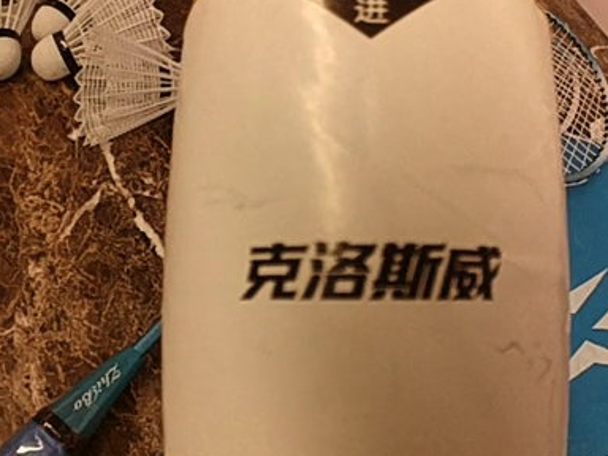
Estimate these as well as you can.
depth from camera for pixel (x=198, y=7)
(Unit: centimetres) 6.8
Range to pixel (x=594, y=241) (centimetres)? 31.4
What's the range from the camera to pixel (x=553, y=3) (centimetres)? 50.2
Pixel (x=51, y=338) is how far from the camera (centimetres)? 22.0
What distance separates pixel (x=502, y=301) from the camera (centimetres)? 5.5
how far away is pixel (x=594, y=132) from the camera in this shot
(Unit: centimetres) 36.5
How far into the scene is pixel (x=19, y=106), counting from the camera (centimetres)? 27.6
